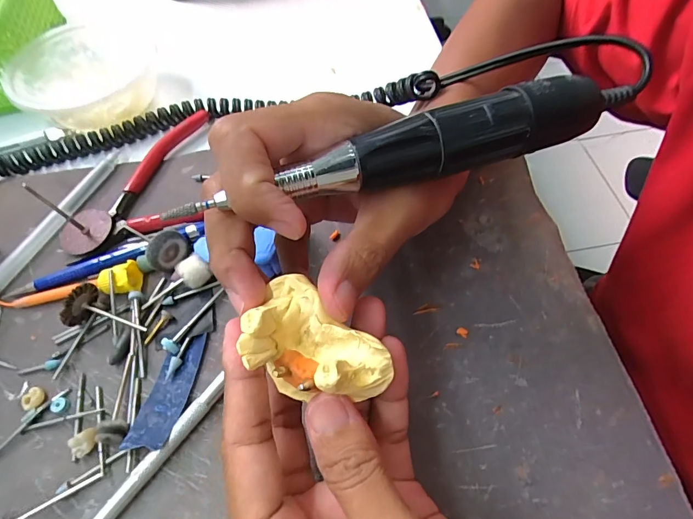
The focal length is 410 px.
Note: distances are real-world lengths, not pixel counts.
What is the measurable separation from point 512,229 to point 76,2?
532mm

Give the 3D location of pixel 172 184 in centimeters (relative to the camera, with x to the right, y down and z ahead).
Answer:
(-11.8, -5.1, 27.6)

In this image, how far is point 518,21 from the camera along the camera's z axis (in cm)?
29.7

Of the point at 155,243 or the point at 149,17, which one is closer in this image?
the point at 155,243

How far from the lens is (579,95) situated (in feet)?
0.55

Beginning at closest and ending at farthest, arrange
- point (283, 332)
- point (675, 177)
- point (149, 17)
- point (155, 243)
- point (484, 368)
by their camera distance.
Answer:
point (283, 332)
point (484, 368)
point (155, 243)
point (675, 177)
point (149, 17)

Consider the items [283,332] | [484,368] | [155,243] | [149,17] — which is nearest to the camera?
[283,332]

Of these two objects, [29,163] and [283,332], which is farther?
[29,163]

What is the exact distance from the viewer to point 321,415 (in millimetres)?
140

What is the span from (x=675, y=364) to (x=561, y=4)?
10.57 inches

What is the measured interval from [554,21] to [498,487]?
1.042 feet

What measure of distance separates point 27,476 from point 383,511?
0.17m

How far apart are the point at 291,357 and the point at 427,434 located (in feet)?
0.28

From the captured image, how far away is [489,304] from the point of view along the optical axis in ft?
0.72

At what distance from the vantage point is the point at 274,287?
15.5 cm

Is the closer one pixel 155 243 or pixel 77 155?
pixel 155 243

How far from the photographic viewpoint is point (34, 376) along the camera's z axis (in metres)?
0.21

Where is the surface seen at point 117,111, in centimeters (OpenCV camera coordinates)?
(-16.2, -10.5, 28.9)

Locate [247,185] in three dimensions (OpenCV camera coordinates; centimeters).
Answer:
(-3.2, -2.4, 13.2)

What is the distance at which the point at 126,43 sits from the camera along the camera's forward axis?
47.2 cm

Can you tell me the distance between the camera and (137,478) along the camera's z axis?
0.18m

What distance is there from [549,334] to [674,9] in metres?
0.21

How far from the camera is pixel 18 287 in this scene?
0.773 feet
